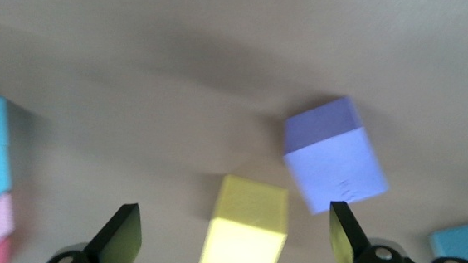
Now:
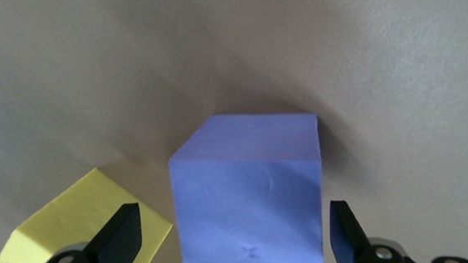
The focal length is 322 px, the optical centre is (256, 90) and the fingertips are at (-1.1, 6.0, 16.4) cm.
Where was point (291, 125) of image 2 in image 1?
[338, 110]
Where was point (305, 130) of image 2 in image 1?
[345, 111]
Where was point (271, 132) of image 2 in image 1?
[329, 119]
